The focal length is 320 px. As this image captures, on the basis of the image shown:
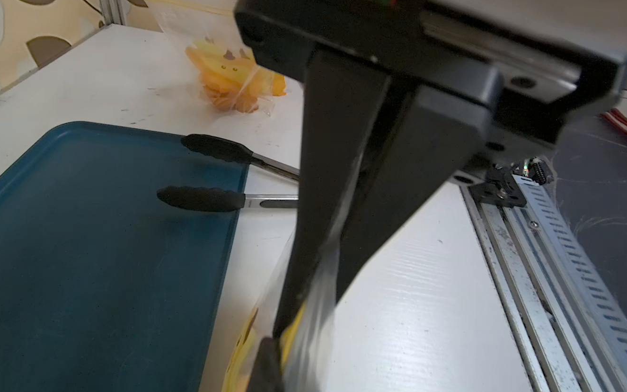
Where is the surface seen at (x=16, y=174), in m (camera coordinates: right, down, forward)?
(-0.342, -0.023, 0.331)

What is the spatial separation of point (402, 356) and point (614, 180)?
1.619ft

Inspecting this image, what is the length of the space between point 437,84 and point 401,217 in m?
0.038

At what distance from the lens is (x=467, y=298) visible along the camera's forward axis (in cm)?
35.2

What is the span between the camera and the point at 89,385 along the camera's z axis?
229 millimetres

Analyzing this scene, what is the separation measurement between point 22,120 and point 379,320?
518mm

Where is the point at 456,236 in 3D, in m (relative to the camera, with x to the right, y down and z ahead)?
(0.170, 0.044, 0.407)

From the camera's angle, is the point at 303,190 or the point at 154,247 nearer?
the point at 303,190

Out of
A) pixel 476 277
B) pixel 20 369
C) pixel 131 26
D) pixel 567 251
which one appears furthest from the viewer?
pixel 131 26

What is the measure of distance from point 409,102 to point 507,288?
0.353m

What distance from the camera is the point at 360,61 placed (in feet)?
0.296

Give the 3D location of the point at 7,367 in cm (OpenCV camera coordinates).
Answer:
(-22.8, 11.9, 22.2)

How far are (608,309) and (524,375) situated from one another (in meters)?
0.144

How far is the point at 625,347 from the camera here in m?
0.348

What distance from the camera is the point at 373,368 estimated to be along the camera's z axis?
0.941ft

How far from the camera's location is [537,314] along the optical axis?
355 mm

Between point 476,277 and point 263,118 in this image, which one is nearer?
point 476,277

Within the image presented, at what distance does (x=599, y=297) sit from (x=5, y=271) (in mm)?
598

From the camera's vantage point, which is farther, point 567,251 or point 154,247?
point 567,251

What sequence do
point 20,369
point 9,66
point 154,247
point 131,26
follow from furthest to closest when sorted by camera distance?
point 131,26
point 9,66
point 154,247
point 20,369

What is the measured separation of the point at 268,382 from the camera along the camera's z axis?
77mm

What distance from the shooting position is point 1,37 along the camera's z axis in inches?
17.35

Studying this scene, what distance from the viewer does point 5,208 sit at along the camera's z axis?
303mm
